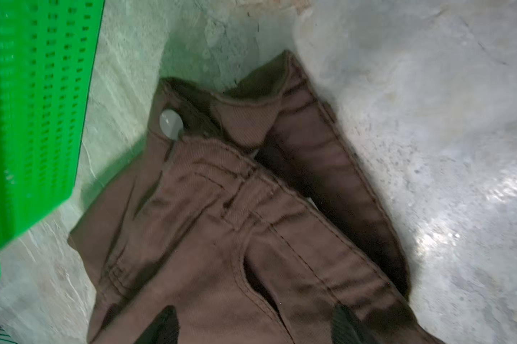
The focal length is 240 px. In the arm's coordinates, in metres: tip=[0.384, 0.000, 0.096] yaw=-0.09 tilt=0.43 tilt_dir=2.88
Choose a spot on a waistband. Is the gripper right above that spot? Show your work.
Waistband: pixel (272, 192)
Going straight down, the gripper lands at: (294, 227)
Offset right in the picture ≈ -0.014 m
Offset up in the picture ≈ 0.022 m
Picture right, in the arm's axes = (cos(yaw), sin(yaw)) = (cos(-0.09), sin(-0.09)) = (0.996, -0.090)
Picture up, in the arm's axes = (-sin(yaw), cos(yaw)) = (0.090, 0.996)
Move = offset right × picture right + offset up × picture up = -0.014 × (0.996, -0.090) + 0.022 × (0.090, 0.996) = (-0.012, 0.023) m
Target = tip + move = (0.384, 0.000) + (-0.012, 0.023) = (0.372, 0.023) m
Length of the move = √((-0.012)² + 0.023²) = 0.026 m
Lined up (within 0.02 m)? 0.026 ≥ 0.02, so no
